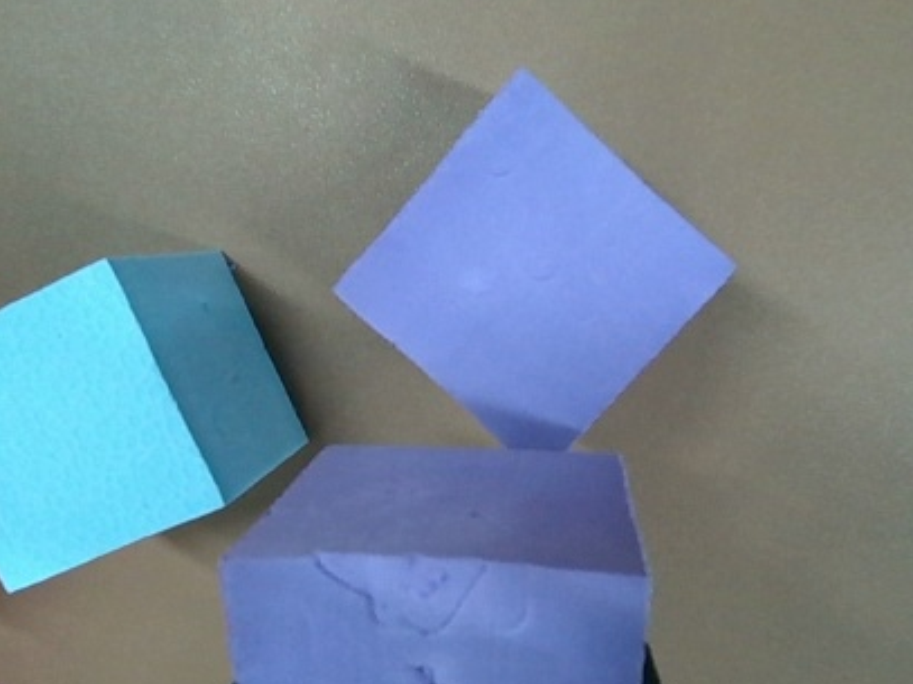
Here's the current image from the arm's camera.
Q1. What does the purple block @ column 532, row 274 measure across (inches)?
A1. My estimate is 2.3 inches.

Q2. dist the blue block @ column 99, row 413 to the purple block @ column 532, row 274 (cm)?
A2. It's about 10.0 centimeters.

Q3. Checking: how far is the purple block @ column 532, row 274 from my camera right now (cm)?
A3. 17.9 centimeters.

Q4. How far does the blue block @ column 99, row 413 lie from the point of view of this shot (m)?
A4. Roughly 0.191 meters from the viewpoint.

